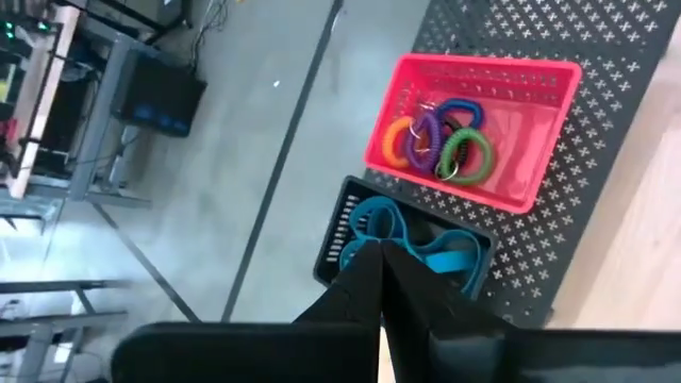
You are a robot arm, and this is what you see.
Order point (365, 255) and point (40, 187) by distance to the camera: which is closest?
A: point (365, 255)
B: point (40, 187)
A: point (365, 255)
Is point (510, 44) less than 0.2 m away from where the picture was taken?
A: Yes
B: No
B: No
Which of point (269, 295) and point (217, 99) is the camera farther from?
A: point (269, 295)
B: point (217, 99)
B: point (217, 99)
How far away from the viewer does point (77, 365) sit?
A: 1.61 m
B: 3.18 m
B: 3.18 m
Less than 1 m from the camera: is that where point (310, 81) is?
A: No
B: Yes
A: No
distance point (217, 99) and point (77, 365)
A: 1.58 m
B: 5.05 m
C: 2.82 m
C: 2.82 m
